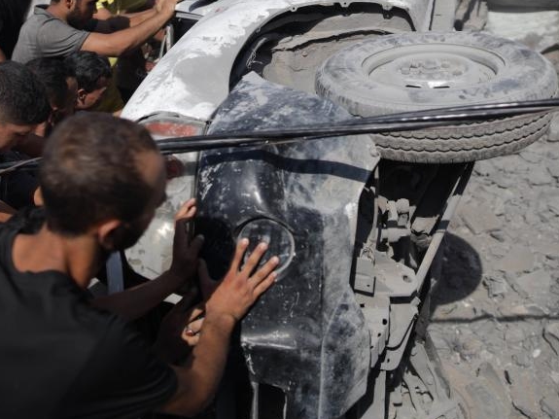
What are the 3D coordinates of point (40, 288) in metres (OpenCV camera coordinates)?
(-0.54, 0.18, 1.42)

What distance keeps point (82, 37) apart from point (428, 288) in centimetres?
234

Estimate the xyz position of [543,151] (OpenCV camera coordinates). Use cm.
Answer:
(226, -51, 551)

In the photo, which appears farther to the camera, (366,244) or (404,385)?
(404,385)

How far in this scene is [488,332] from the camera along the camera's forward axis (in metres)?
3.77

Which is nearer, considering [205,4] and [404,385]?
[404,385]

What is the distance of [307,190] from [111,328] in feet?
2.62

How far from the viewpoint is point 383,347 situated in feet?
7.27

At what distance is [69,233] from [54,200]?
98 millimetres

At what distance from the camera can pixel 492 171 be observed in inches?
207

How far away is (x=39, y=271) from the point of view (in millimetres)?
1461

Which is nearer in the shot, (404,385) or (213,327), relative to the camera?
(213,327)

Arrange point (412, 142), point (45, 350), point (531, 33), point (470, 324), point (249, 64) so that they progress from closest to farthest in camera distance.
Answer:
point (45, 350) → point (412, 142) → point (249, 64) → point (470, 324) → point (531, 33)

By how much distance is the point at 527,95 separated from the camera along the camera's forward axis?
7.88 ft

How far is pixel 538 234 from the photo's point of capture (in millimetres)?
4508

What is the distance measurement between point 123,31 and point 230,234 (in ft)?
7.09

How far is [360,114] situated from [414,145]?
0.24 metres

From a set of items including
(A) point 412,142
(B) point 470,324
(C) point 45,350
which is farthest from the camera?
(B) point 470,324

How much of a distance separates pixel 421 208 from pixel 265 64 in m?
1.15

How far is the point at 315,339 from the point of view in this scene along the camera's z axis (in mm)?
1942

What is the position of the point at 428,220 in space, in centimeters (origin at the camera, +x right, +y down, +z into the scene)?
(66, 4, 284)

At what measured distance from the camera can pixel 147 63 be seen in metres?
4.73

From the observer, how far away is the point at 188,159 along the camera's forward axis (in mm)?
2221
